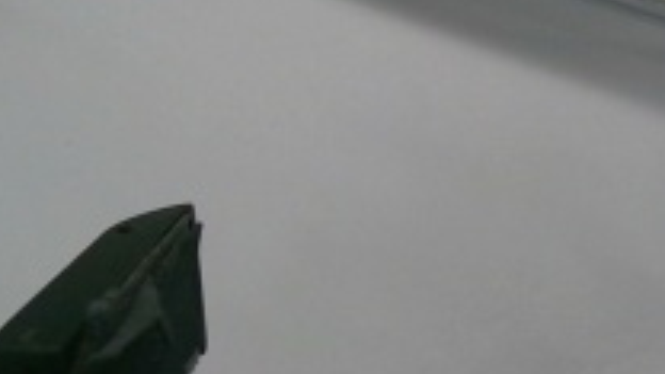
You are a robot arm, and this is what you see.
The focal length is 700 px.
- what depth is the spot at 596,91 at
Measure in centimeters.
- Estimated at 22.2 centimeters.
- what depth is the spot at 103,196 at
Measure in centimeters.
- Estimated at 22.6 centimeters.
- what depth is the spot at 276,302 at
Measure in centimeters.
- Estimated at 19.2 centimeters.
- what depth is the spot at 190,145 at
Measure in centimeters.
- Estimated at 23.5 centimeters.
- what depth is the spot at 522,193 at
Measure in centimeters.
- Estimated at 20.2 centimeters.
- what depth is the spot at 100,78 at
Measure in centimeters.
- Estimated at 26.3 centimeters.
